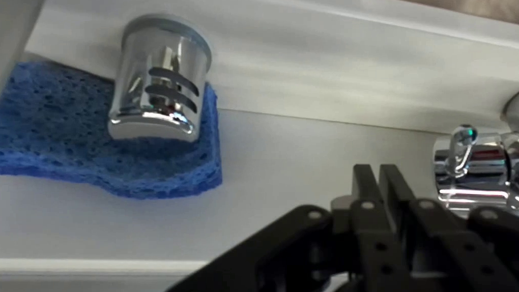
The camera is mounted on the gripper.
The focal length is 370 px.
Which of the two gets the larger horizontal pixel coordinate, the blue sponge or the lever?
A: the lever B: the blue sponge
A
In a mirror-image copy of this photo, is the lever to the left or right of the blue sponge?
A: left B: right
A
